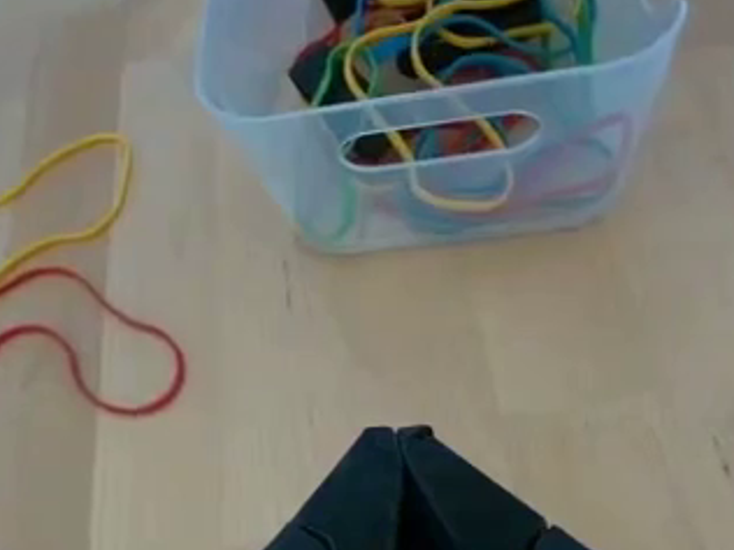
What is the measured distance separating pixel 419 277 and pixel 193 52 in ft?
0.560

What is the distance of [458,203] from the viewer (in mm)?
255

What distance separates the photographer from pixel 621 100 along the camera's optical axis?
0.214 meters

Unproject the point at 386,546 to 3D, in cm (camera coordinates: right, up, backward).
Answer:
(0.2, -2.5, -6.8)

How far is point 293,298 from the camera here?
0.906 ft

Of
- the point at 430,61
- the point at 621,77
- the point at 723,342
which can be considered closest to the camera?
the point at 621,77

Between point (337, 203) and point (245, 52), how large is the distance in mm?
89

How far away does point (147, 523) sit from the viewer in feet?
0.788

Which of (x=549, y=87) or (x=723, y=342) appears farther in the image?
(x=723, y=342)

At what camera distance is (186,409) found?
0.852 feet

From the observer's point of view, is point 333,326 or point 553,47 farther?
point 553,47

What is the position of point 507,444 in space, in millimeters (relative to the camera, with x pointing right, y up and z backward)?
(43, -53, -233)

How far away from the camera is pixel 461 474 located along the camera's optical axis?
8.8 cm

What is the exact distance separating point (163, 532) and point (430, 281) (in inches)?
4.91

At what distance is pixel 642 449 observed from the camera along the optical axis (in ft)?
0.736

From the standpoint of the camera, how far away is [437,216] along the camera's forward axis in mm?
261

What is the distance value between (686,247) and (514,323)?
6.3cm
